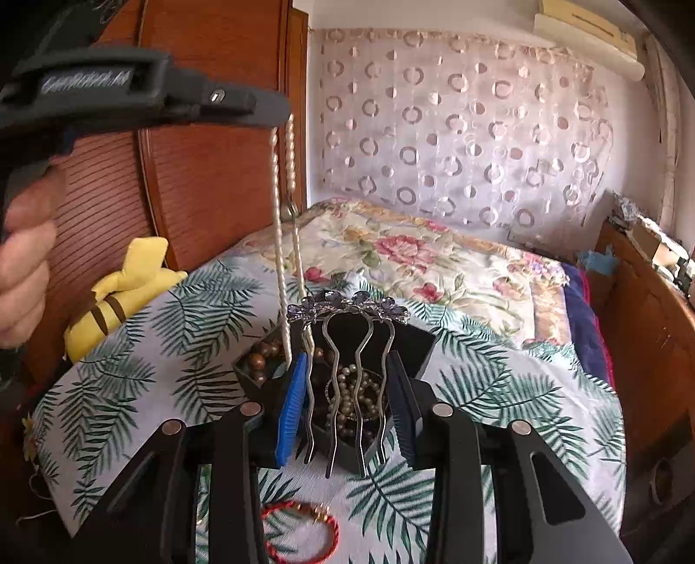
(1) What distance separates point 523,183 from the camera?
A. 1.0 m
B. 1.5 m
C. 2.1 m
D. 3.1 m
Solution: B
(2) What's the z-distance of point 357,275 from the camera?
A. 2.8 m
B. 0.8 m
C. 5.3 m
D. 1.5 m
Solution: B
(3) depth of point 534,123
A. 2.5 m
B. 1.2 m
Solution: B
(4) distance from camera to point 338,91?
A. 1.7 m
B. 0.2 m
C. 0.9 m
D. 0.5 m
Solution: A
